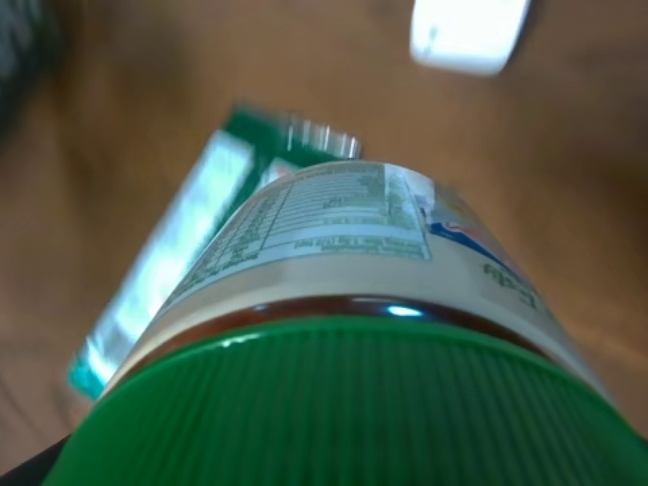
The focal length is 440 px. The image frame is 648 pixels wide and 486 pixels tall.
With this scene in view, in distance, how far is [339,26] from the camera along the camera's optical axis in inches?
17.27

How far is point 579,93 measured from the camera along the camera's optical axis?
1.235 feet

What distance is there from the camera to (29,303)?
44.0 cm

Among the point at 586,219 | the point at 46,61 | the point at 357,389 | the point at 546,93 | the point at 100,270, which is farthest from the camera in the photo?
the point at 46,61

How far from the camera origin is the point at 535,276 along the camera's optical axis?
1.156ft

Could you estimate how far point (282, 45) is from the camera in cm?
44.7

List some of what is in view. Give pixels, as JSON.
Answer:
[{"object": "jar", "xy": [334, 236]}]

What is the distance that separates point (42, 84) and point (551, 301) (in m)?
0.565

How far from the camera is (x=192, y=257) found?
399mm

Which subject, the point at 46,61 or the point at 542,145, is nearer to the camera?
the point at 542,145

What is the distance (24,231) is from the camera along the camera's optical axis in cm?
45.9

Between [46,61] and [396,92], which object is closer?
[396,92]

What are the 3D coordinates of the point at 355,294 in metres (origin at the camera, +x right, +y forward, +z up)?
(0.005, 0.065, -0.008)

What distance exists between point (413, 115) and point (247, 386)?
0.387 metres

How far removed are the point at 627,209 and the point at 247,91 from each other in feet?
1.189

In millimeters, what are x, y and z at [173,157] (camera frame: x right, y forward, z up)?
(-150, 443, 86)

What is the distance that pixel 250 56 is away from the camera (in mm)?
451

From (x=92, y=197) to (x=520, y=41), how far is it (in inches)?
17.49
